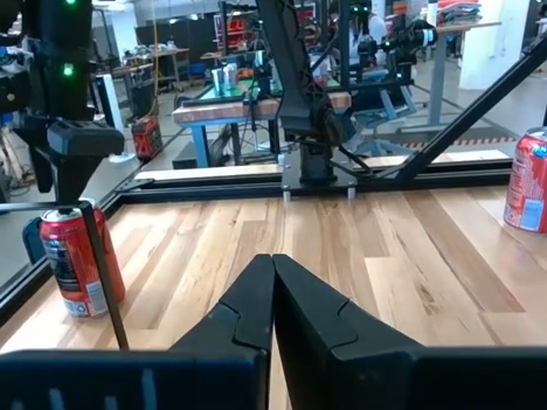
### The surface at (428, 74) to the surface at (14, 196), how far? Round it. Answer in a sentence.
A string stretched from the surface at (428, 74) to the surface at (14, 196) would measure 14 feet.

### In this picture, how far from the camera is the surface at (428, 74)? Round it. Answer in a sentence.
The distance between the lens and the surface at (428, 74) is 14 feet.

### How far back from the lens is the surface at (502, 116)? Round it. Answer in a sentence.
The surface at (502, 116) has a depth from the camera of 12 feet.

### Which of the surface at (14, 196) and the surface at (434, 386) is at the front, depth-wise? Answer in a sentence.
Comparing the surface at (14, 196) with the surface at (434, 386), the nearer to the camera is the surface at (434, 386).

